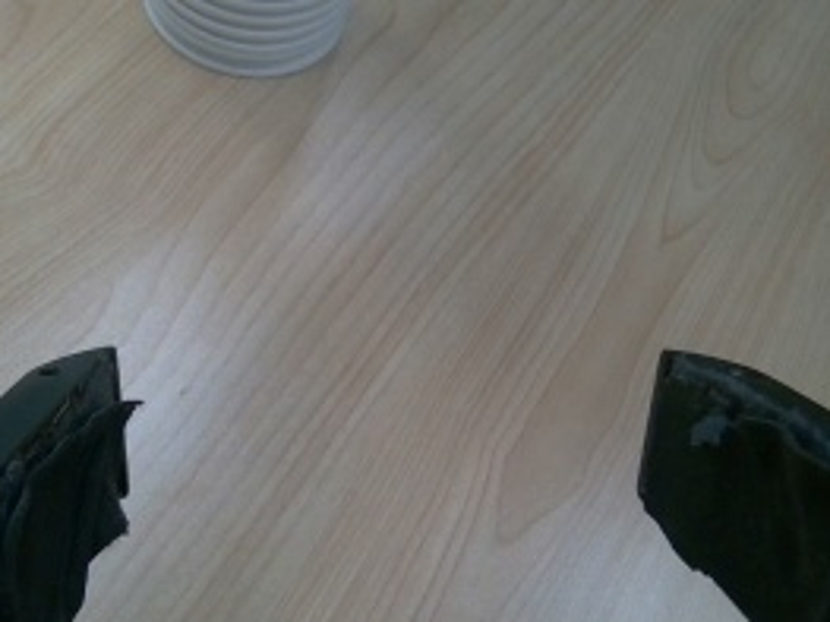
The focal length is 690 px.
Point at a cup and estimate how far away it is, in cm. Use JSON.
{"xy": [247, 39], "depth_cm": 21.9}
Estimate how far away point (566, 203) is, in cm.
23.7
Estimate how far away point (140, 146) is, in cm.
21.6
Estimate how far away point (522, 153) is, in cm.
24.2
